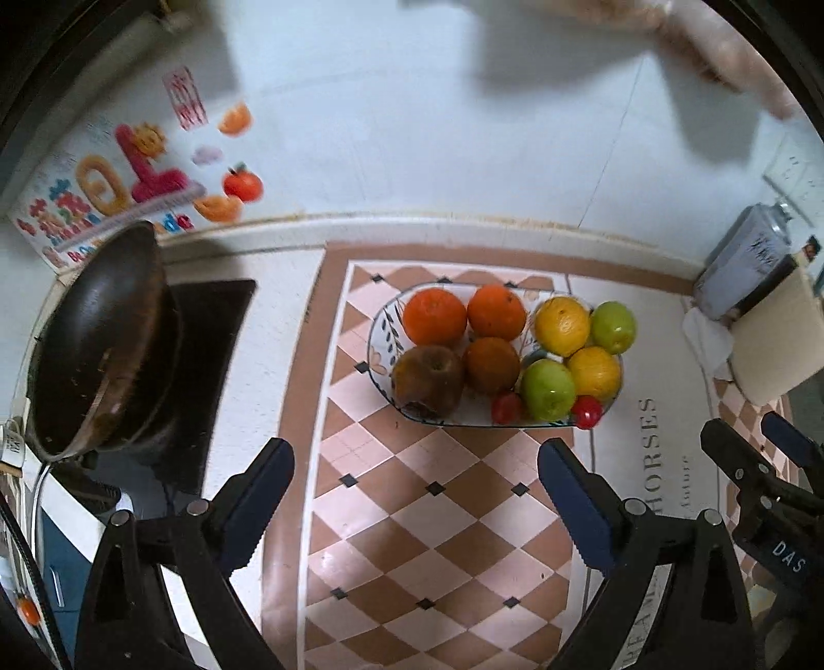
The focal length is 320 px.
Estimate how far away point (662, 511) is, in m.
0.247
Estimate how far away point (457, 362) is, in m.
0.272
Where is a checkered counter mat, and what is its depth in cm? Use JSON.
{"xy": [428, 516], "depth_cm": 26.9}
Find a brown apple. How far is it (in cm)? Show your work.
Location: (428, 380)
Endpoints: (391, 379), (463, 383)
Size in the image = sqrt((463 - 391)**2 + (383 - 379)**2) = 72 px
True size ~ 6.2 cm
Distance = focal length * true size / size in the image = 320 * 6.2 / 72 = 27.6 cm
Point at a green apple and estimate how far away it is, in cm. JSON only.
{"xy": [547, 389], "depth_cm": 25.8}
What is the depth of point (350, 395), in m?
0.323
